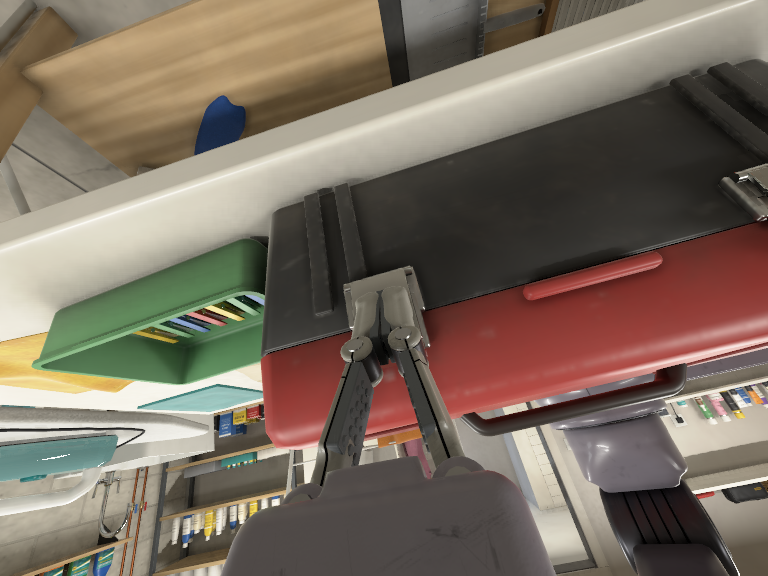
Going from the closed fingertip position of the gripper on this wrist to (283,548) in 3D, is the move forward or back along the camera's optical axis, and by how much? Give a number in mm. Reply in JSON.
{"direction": "back", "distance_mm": 81}

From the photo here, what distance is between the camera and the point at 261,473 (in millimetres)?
2695

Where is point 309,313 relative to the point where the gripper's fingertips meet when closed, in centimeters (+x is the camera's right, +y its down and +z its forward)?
(-4.8, 0.1, 5.5)

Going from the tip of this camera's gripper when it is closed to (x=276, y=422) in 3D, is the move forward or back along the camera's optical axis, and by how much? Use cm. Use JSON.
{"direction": "forward", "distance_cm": 3.1}

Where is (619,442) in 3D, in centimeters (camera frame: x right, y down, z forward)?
(28.8, 18.9, 35.3)

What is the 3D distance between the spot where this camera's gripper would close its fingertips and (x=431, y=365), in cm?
4.6

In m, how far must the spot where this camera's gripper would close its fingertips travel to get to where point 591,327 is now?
0.107

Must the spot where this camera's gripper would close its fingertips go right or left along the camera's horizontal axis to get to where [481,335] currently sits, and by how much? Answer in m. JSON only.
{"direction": "right", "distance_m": 0.052}

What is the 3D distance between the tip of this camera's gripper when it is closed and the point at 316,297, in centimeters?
7.1

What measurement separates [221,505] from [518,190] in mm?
3125

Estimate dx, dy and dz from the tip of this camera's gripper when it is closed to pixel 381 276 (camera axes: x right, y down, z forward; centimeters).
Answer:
(-0.2, -2.2, 4.4)

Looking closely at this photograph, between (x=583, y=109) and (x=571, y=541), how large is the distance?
3.609m

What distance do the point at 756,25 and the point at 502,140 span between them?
6.51 inches

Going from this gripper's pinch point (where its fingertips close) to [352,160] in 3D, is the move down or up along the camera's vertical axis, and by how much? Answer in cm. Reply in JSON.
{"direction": "up", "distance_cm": 11.0}

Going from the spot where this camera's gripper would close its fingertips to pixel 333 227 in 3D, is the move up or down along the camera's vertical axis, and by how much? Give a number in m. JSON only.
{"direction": "up", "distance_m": 0.060}

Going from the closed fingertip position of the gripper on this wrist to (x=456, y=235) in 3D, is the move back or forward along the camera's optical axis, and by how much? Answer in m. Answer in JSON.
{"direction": "forward", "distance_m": 0.059}

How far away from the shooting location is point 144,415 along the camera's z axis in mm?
774

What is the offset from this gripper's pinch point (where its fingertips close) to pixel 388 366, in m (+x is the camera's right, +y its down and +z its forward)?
(0.002, 0.024, 0.015)

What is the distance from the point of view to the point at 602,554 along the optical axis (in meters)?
2.013

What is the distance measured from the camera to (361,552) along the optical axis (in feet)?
0.147
